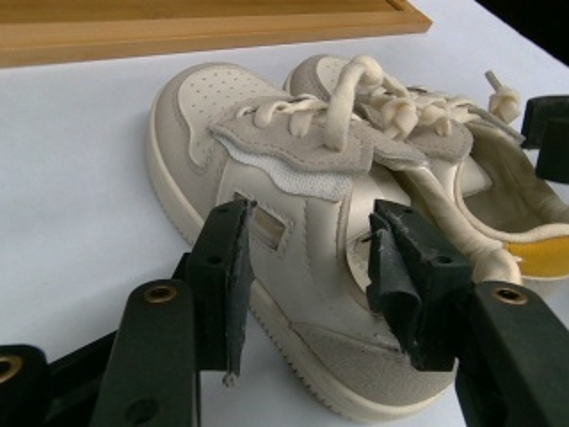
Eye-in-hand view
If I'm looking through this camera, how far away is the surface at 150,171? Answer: 162 millimetres
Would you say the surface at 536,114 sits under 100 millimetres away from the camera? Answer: no
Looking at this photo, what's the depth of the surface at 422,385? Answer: 104 millimetres
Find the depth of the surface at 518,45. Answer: 423 millimetres
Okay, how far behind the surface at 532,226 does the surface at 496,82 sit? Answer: 33 millimetres
